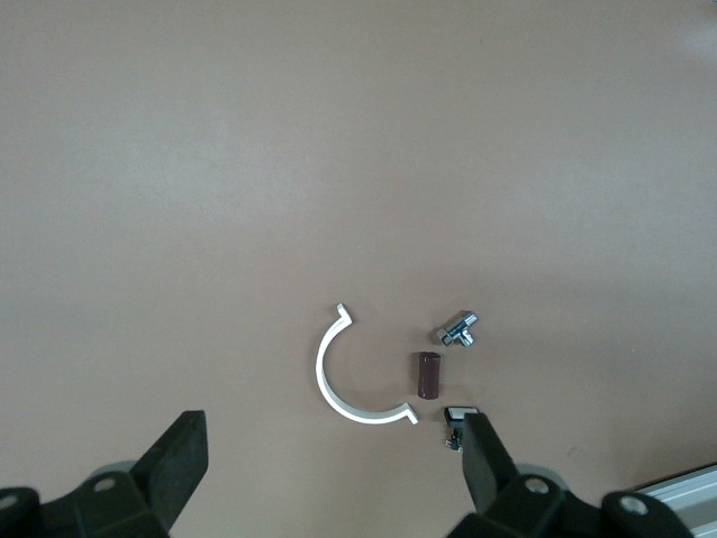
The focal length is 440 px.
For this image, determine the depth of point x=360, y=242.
~60.3 centimetres
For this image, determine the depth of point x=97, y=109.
~57.8 centimetres
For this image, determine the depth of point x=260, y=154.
~58.7 centimetres
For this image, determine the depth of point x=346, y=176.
~59.3 centimetres
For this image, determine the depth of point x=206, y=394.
~62.4 centimetres
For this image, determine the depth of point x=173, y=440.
~12.9 centimetres
